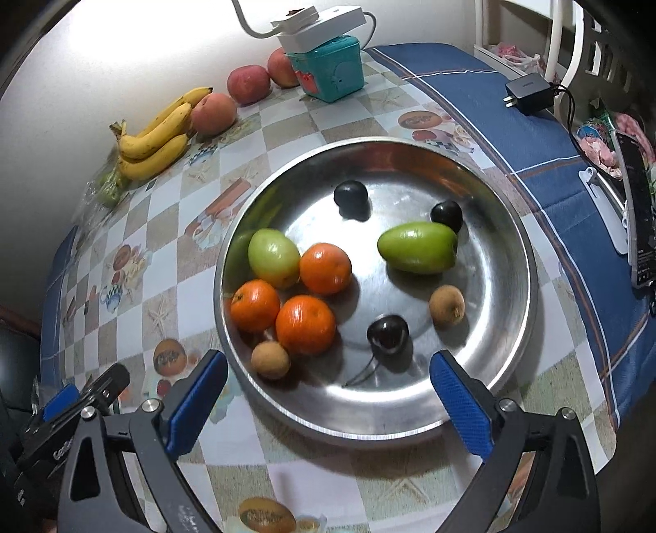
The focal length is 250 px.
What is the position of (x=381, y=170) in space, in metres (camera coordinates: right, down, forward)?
(0.049, -0.100, 0.206)

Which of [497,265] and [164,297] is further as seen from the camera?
[164,297]

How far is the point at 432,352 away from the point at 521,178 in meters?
0.197

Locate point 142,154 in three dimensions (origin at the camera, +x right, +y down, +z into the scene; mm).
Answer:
(-307, -213, 296)

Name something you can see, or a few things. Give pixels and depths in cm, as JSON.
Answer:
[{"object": "steel bowl", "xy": [521, 263], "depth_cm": 13.5}, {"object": "round green fruit", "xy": [274, 257], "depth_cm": 17.5}, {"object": "dark cherry", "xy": [388, 333], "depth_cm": 15.4}, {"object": "dark plum", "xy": [447, 215], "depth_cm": 16.8}, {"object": "long green fruit", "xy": [418, 247], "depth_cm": 15.3}, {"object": "small tan round fruit", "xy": [271, 360], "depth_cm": 15.2}]

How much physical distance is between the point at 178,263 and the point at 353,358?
0.697ft

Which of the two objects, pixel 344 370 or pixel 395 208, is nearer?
pixel 344 370

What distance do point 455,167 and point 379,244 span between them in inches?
3.75

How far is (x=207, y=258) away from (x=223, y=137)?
0.676 ft

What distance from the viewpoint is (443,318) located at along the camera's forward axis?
5.79 inches

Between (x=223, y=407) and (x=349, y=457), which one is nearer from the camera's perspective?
(x=349, y=457)

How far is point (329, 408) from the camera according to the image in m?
0.152

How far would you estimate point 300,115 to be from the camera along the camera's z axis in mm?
279

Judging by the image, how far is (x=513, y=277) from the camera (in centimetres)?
14.1

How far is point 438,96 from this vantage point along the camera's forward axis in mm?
242

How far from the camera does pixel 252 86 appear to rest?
29.8 centimetres

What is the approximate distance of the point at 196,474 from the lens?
16.1 centimetres

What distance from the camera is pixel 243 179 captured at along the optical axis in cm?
25.8
